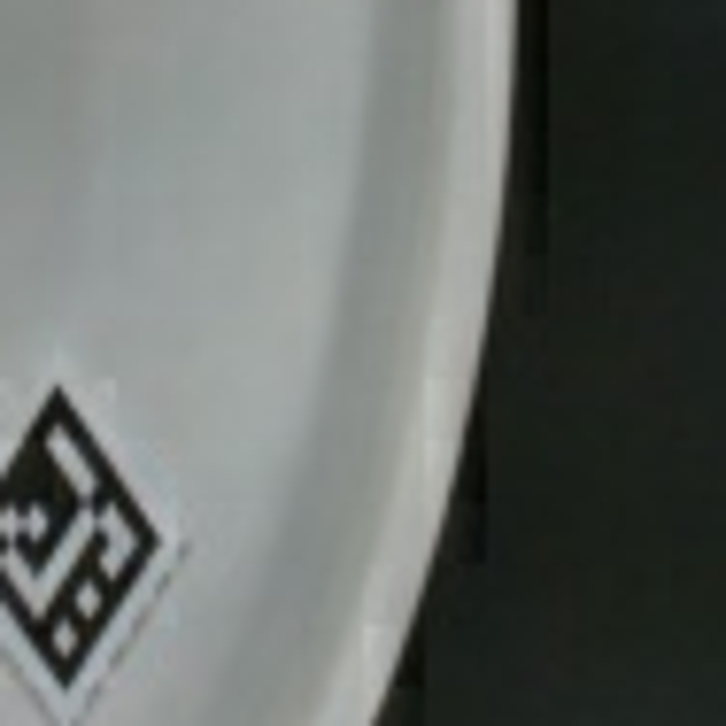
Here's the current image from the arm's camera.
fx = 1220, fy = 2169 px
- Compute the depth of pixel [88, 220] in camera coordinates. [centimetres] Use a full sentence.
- Relative to the camera, pixel [88, 220] sits at a depth of 16.0 cm.
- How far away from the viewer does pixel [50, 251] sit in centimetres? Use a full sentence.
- The distance from the camera to pixel [50, 251] comes out to 16.0 cm.
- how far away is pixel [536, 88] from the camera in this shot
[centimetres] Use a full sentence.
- The picture puts pixel [536, 88] at a depth of 16.7 cm.
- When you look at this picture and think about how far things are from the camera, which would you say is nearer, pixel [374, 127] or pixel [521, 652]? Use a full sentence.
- Out of pixel [374, 127] and pixel [521, 652], closest to the camera is pixel [374, 127].
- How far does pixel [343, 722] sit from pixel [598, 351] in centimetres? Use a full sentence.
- Pixel [598, 351] and pixel [343, 722] are 4.7 cm apart.
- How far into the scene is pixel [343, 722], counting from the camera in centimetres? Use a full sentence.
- The estimated depth of pixel [343, 722] from the camera is 16.8 cm.
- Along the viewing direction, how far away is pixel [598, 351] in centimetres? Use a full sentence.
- The distance between the lens and pixel [598, 351] is 17.9 cm.
